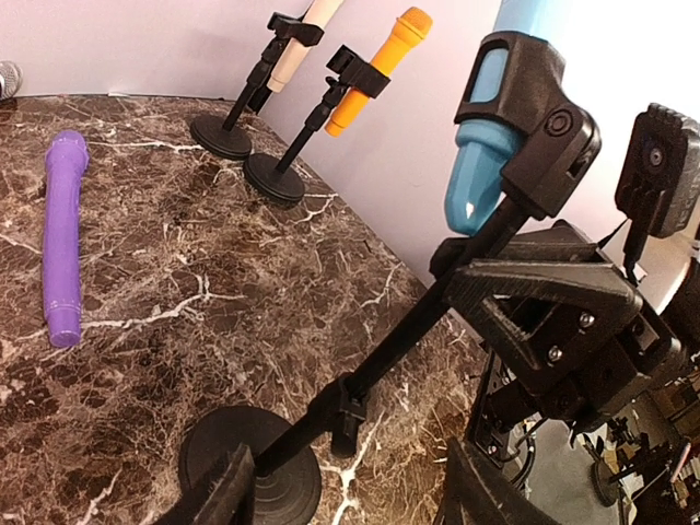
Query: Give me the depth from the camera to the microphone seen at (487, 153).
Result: 0.135 m
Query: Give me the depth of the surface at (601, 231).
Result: 0.564 m
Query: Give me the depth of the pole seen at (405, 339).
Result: 0.156 m
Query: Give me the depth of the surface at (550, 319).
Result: 0.147 m
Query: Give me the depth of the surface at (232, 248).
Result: 0.420 m
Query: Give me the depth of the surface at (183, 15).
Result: 0.468 m
